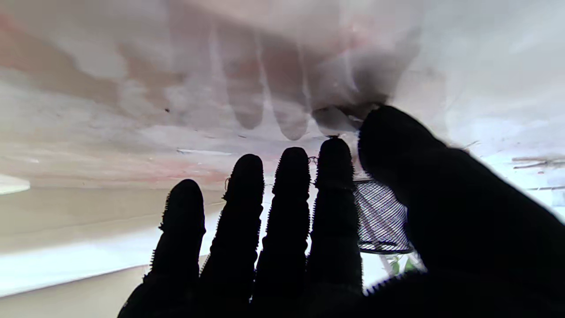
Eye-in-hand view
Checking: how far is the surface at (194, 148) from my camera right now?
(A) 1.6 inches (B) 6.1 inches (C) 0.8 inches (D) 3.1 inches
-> B
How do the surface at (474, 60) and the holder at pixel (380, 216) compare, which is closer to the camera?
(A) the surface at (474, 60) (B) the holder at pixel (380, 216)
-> A
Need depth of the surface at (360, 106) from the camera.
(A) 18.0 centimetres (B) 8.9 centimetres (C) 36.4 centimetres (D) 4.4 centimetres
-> B
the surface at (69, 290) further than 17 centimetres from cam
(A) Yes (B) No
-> A
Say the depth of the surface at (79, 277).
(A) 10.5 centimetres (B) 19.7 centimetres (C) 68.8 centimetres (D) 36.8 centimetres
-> D
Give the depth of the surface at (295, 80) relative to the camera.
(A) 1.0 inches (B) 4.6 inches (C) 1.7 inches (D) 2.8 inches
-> D
